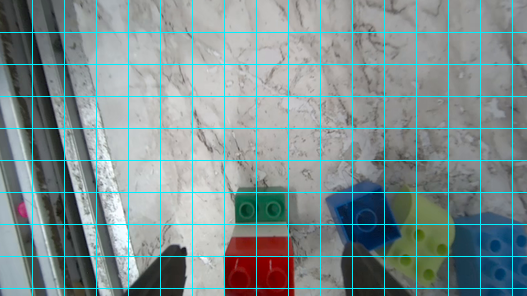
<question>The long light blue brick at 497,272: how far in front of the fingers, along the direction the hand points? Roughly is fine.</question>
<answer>About 26 mm.</answer>
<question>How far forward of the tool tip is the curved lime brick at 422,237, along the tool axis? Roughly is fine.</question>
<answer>About 33 mm.</answer>
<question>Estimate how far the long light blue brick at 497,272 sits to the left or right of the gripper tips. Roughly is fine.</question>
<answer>Right 147 mm.</answer>
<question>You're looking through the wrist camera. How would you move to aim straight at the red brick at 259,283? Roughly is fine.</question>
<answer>Left 0 mm; down 11 mm.</answer>
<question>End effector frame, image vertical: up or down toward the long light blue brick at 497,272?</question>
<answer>Down.</answer>
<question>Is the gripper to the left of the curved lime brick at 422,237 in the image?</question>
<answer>Yes.</answer>
